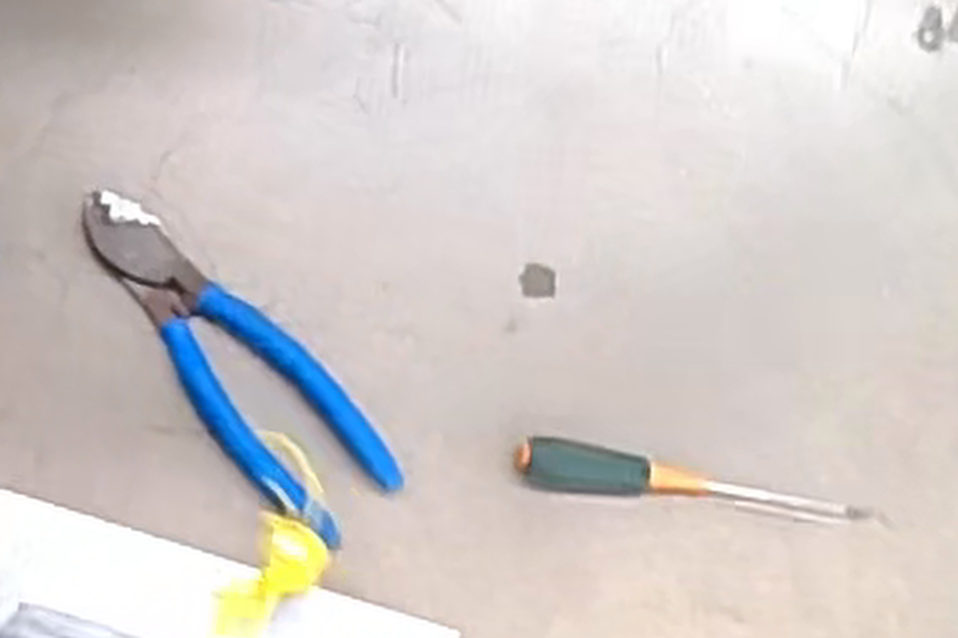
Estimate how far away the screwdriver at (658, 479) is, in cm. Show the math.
Opposite edges: (514, 462), (873, 514)
Real span across the view ≈ 14.9 cm
Apparent span = sqrt((873 - 514)^2 + (514 - 462)^2) = 363 px
Focal length ≈ 1370 px
Depth = focal length * real span / apparent span = 1370 * 14.9 / 363 = 56.2 cm
